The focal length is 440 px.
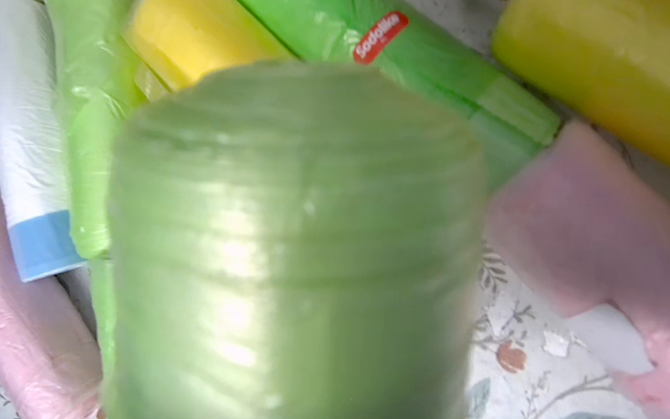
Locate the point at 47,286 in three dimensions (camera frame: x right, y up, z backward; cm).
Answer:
(-16.4, -4.0, -24.4)

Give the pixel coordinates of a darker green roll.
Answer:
(371, 57)

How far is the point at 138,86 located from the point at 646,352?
222mm

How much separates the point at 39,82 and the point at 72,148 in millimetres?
46

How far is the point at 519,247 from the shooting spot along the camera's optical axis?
0.539ft

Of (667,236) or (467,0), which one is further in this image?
(467,0)

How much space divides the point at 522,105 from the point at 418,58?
4.1cm

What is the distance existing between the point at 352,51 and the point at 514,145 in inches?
2.72

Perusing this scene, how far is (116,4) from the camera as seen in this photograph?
200 mm

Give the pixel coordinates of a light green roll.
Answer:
[287,295]

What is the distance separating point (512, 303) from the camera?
20.7cm

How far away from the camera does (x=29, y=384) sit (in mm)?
226

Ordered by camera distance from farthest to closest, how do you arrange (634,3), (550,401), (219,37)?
(550,401) > (219,37) > (634,3)

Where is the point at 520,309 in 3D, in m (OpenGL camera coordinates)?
(0.080, -0.040, -0.206)

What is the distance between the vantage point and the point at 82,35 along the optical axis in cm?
20.3

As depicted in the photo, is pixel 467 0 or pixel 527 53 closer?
pixel 527 53

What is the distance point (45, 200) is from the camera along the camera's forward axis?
0.219 metres

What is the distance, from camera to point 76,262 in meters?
0.223

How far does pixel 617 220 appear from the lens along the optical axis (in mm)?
152
